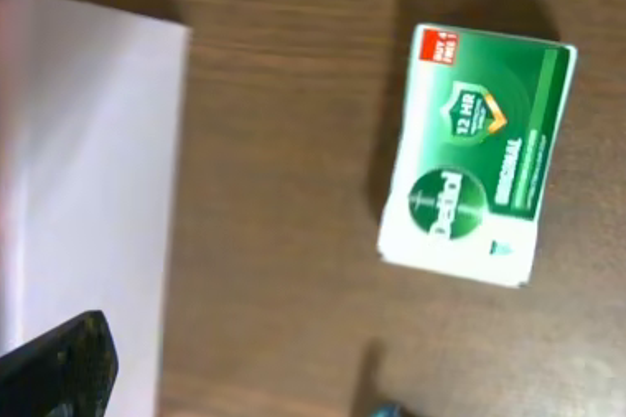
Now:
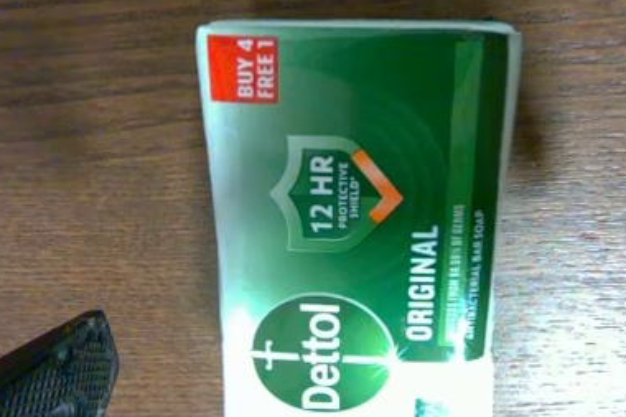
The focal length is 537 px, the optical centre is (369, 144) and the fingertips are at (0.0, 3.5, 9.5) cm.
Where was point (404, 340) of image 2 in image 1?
[493, 201]
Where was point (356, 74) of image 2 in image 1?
[493, 57]
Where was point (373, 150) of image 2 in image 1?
[495, 95]
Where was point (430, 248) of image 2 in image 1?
[515, 150]
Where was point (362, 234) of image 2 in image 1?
[481, 137]
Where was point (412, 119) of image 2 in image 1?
[517, 83]
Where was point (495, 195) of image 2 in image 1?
[552, 129]
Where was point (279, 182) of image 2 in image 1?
[445, 104]
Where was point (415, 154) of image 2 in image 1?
[516, 100]
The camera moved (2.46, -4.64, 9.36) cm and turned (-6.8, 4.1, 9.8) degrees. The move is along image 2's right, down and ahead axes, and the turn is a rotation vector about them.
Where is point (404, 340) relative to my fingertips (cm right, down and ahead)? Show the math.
Same point in image 1: (493, 201)
Lens distortion: small
Corrected for the turn = (493, 201) rotated by (6.8, -4.1, -9.8) degrees = (455, 119)
Shift in y = 119 - 340 = -221 px
Pixels from centre = 119 - 144 = -25 px
Depth = (focal length * move down - pixels from centre * move ahead) / shift = (537 * (-4.64) - (-25) * 9.36) / (-221) = (-2491.68 - (-234)) / (-221) = -2257.68 / (-221) = 10.2 cm
Right of the camera = (x - centre x) * depth / focal length = (404 - 369) * 10.2 / 537 = 0.7 cm
Down from the camera = (y - centre y) * depth / focal length = (340 - 144) * 10.2 / 537 = 3.7 cm
Offset = (right, down, depth) - fingertips = (0.7, 3.7, 10.2) - (0.0, 3.5, 9.5) = (0.7, 0.2, 0.7) cm
Is that point where the fingertips would close? maybe
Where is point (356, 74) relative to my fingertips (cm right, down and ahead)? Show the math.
Same point in image 1: (493, 57)
Lens distortion: small
Corrected for the turn = (493, 57) rotated by (6.8, -4.1, -9.8) degrees = (434, -25)
Shift in y = -25 - 74 = -99 px
Pixels from centre = -25 - 144 = -169 px
Depth = (focal length * move down - pixels from centre * move ahead) / shift = (537 * (-4.64) - (-169) * 9.36) / (-99) = (-2491.68 - (-1581.84)) / (-99) = -909.84 / (-99) = 9.2 cm
Right of the camera = (x - centre x) * depth / focal length = (356 - 369) * 9.2 / 537 = -0.2 cm
Down from the camera = (y - centre y) * depth / focal length = (74 - 144) * 9.2 / 537 = -1.2 cm
Offset = (right, down, depth) - fingertips = (-0.2, -1.2, 9.2) - (0.0, 3.5, 9.5) = (-0.2, -4.7, -0.3) cm
Is that point where the fingertips would close? no
